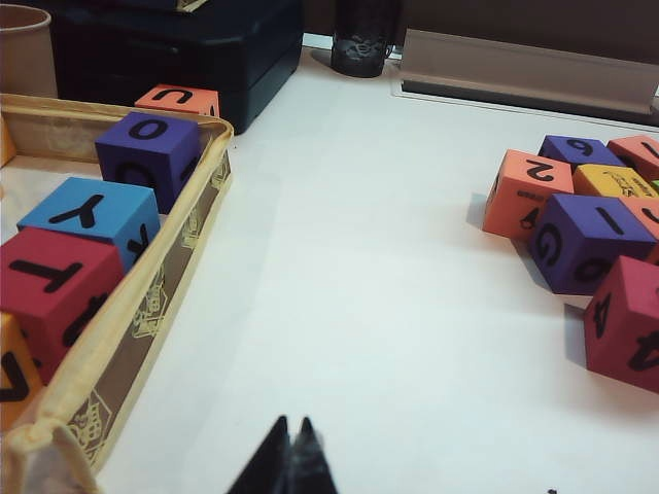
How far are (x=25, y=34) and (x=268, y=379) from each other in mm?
331

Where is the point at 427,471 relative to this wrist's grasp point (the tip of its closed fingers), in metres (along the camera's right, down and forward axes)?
(0.050, 0.064, 0.119)

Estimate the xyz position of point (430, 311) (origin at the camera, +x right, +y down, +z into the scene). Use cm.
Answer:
(5.9, 4.0, 29.6)

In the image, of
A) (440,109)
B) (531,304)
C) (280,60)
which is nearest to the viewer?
(531,304)

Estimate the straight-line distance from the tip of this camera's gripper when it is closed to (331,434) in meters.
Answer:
0.138

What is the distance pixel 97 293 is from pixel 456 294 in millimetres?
213

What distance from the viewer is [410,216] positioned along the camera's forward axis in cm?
38.1

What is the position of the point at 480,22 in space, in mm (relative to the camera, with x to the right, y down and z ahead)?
(201, -320, 664)

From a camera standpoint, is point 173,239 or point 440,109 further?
point 440,109

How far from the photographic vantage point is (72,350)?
18.3 centimetres

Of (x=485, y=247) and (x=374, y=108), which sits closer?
(x=485, y=247)

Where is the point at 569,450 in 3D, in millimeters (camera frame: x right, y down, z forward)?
(114, 99, 231)

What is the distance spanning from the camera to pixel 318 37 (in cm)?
72.0

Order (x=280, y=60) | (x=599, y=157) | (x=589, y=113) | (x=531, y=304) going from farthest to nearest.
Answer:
(x=589, y=113), (x=280, y=60), (x=599, y=157), (x=531, y=304)

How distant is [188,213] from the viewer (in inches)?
10.95

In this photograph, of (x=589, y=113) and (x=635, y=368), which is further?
(x=589, y=113)

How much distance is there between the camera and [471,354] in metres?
0.272

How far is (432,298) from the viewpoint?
305 millimetres

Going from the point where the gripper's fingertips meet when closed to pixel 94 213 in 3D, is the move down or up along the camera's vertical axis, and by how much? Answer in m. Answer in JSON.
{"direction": "up", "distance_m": 0.056}

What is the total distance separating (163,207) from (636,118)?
2.048 feet

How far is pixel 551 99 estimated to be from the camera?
660mm

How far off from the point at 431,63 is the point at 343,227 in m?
0.410

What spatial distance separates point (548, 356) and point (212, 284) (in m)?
0.208

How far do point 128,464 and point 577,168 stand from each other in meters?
0.364

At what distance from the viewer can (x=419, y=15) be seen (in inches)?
26.12

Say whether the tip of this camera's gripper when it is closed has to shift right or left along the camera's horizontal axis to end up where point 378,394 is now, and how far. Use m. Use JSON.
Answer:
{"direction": "right", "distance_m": 0.030}

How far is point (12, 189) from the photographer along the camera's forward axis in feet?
1.137
